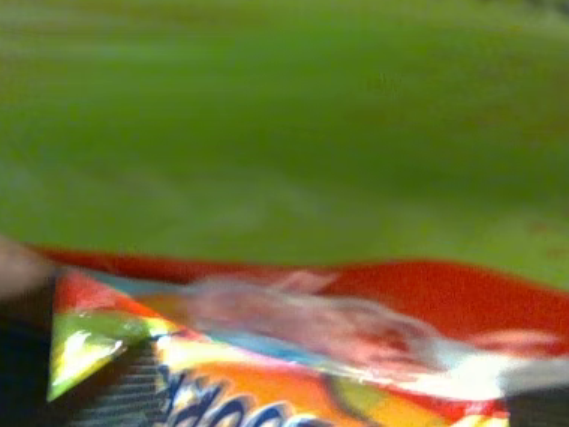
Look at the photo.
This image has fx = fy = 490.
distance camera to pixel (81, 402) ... 7.4 centimeters
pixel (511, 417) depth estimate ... 8.2 centimeters
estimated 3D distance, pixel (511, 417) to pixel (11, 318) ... 12.6 centimeters
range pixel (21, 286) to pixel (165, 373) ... 4.5 centimeters
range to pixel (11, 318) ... 13.8 centimeters
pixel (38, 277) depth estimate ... 11.5 centimeters
